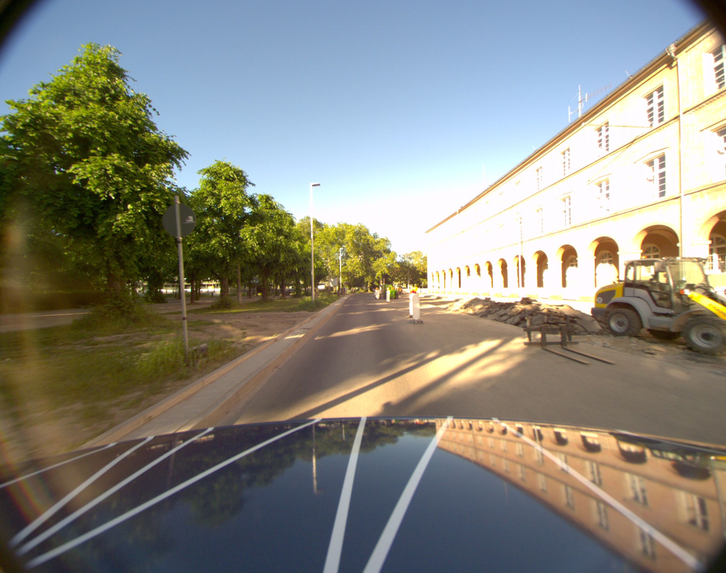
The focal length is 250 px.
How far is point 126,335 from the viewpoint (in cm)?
845

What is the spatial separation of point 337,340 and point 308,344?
0.95 metres

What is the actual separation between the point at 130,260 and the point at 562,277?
32335mm

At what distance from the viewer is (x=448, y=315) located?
14249 mm

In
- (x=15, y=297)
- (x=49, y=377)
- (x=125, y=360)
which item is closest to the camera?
(x=49, y=377)

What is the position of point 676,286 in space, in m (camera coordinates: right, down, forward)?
(8.22, -0.07, 6.72)

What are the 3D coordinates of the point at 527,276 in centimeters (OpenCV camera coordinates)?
(1635, -132, 2549)

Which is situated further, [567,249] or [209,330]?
[567,249]

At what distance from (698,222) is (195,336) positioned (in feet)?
74.9

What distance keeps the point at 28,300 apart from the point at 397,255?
6118cm

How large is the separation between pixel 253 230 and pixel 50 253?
14126 mm

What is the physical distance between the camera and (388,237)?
72453 mm

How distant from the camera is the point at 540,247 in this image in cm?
2358

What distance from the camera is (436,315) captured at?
1456cm

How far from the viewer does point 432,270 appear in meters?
54.0

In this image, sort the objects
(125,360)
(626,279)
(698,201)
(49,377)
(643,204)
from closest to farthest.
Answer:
(49,377) → (125,360) → (626,279) → (698,201) → (643,204)

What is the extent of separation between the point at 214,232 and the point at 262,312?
5660 mm

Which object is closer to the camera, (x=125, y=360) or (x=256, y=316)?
(x=125, y=360)

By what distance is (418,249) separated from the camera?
2882 inches

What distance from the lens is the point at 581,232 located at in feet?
63.1

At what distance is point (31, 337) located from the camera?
8039 mm

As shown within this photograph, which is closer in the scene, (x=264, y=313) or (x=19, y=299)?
(x=264, y=313)

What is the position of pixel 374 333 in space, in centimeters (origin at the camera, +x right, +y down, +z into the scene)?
(37, 158, 912)
